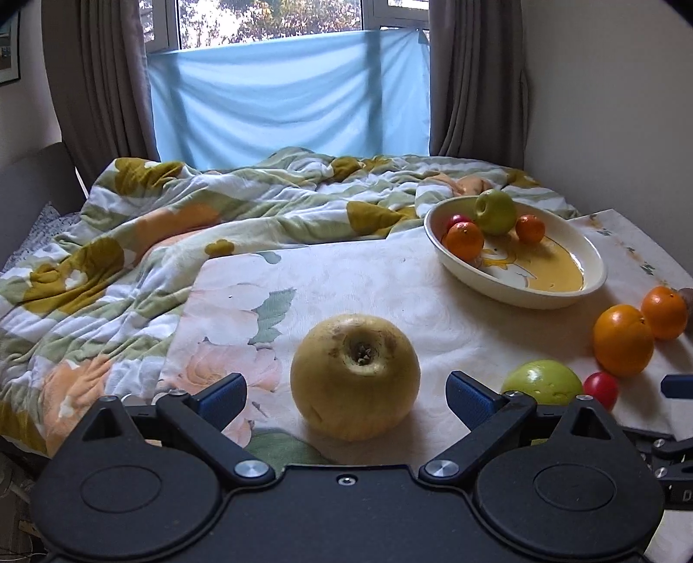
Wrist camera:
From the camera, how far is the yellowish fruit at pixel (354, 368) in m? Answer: 0.146 metres
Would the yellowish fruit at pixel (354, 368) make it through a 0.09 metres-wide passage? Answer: yes
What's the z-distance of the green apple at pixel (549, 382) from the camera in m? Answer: 0.136 metres
